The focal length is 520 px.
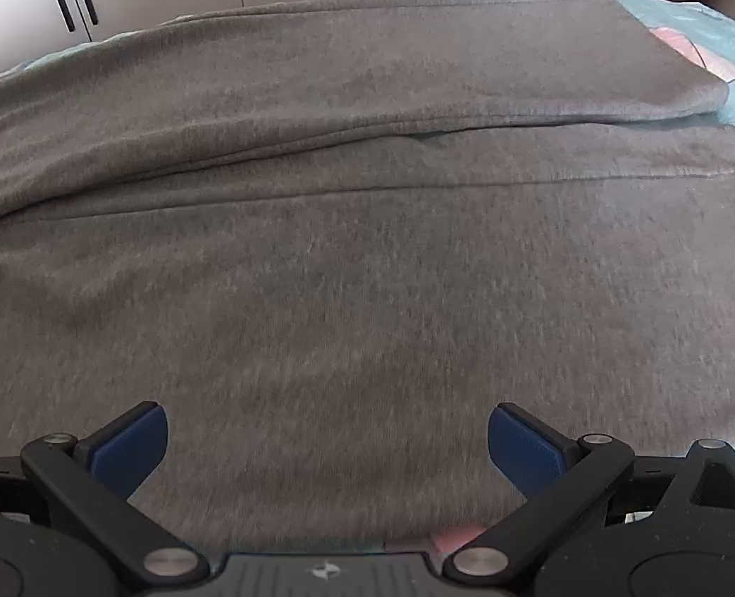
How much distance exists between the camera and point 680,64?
16.96 inches

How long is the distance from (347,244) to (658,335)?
0.206 metres

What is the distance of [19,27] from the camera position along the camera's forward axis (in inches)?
39.42

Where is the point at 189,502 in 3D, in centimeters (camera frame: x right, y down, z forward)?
(-9.1, 10.7, 24.9)

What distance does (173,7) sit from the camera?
111.4 centimetres

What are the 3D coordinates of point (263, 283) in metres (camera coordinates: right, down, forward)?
(-0.060, -0.008, 0.298)

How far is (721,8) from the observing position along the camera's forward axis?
1.318 meters

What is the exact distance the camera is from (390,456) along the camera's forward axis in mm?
264

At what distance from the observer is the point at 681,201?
0.349 meters

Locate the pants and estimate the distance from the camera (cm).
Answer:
(318, 266), 30.3 cm

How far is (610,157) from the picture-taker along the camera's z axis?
1.215ft

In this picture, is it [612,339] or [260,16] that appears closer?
[612,339]

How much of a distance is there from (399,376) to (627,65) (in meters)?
0.389

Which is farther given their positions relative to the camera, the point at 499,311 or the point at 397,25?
the point at 397,25

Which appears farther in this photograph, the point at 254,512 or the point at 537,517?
the point at 254,512

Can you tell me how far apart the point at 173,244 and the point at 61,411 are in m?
0.124

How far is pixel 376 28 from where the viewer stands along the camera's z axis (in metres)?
0.480

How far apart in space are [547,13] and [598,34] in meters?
0.068
